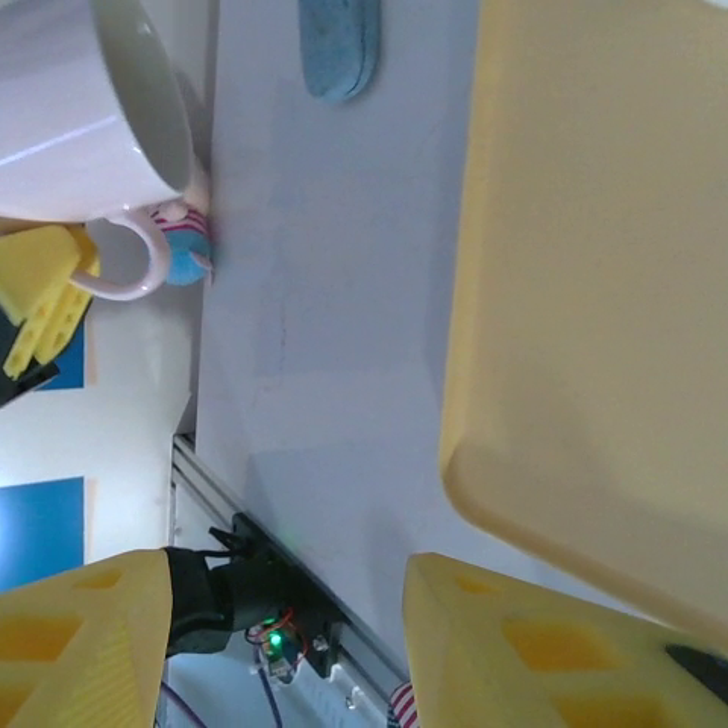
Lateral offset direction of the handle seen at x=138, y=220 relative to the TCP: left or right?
Left
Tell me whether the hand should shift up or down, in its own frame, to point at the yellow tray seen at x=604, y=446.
Down
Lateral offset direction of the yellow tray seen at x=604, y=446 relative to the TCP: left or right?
Right
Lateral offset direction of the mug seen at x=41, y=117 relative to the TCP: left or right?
Left
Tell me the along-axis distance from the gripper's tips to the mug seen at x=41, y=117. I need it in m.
Approx. 0.138 m
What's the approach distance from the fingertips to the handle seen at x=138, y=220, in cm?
Approx. 16.4 cm
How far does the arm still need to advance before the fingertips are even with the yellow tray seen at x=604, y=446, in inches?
Approx. 6.9 in
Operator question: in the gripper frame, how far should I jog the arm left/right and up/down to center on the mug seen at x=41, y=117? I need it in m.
Left 0.080 m, up 0.057 m
